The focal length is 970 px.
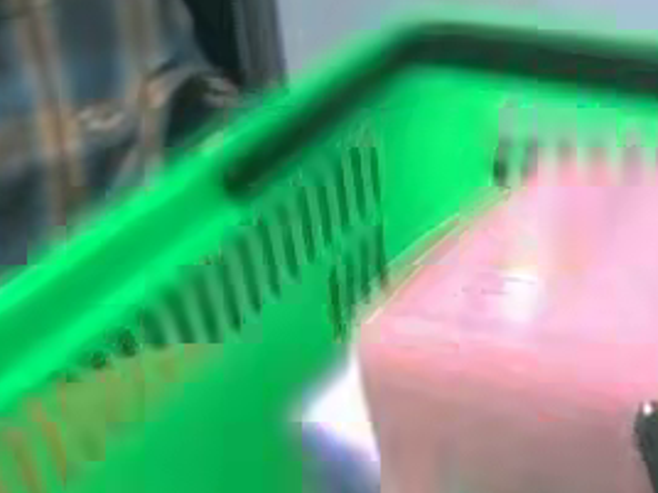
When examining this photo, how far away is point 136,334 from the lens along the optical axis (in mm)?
301

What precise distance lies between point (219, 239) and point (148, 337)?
1.86 inches

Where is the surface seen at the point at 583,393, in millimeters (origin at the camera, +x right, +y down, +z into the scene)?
(33, 19, 128)

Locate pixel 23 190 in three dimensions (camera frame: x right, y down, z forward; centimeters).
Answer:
(-25.1, -4.7, 78.9)

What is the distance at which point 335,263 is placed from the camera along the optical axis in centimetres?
39.4

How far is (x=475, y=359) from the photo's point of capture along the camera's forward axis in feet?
0.45

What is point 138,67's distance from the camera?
0.83 m

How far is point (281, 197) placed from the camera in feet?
1.19

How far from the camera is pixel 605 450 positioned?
126 mm

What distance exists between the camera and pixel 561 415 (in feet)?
0.43

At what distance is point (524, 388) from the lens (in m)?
0.13

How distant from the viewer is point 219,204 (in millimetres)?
335

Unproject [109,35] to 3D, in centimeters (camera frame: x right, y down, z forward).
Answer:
(-18.5, -17.6, 82.7)
